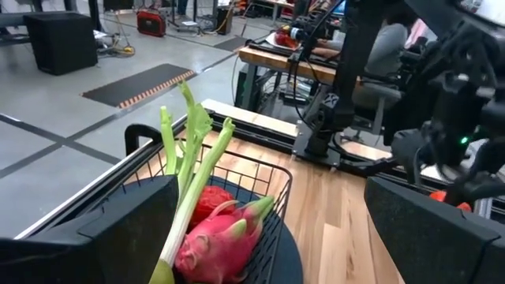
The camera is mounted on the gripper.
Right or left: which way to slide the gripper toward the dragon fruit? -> Left
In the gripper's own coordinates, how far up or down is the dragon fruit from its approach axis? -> Down by 0.187 metres
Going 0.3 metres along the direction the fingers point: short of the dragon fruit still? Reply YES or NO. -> NO
